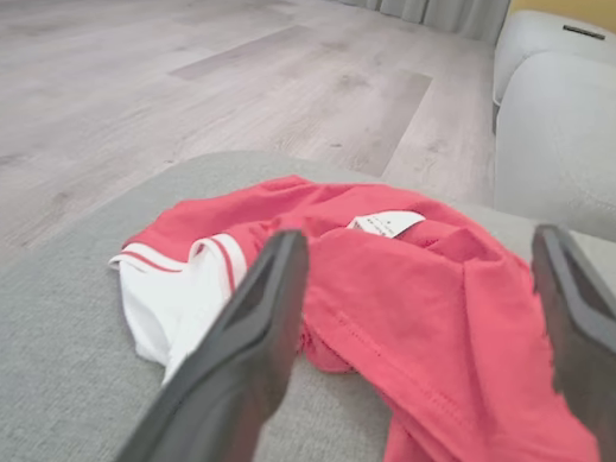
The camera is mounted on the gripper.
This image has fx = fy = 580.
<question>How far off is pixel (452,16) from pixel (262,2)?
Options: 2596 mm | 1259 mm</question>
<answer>1259 mm</answer>
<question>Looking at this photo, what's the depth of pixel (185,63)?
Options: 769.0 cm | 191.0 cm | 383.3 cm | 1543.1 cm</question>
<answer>191.0 cm</answer>
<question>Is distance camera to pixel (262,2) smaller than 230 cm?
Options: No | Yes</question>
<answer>No</answer>
